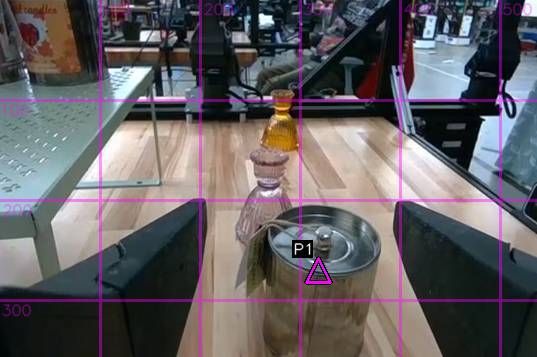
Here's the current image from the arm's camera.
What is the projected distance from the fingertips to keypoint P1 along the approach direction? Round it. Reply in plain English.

Ignoring sideways offset, keypoint P1 is ahead of the fingertips along the tool axis by 9 centimetres.

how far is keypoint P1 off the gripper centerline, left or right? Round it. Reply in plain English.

The sideways correction needed to align the end effector with keypoint P1 is 2 centimetres right.

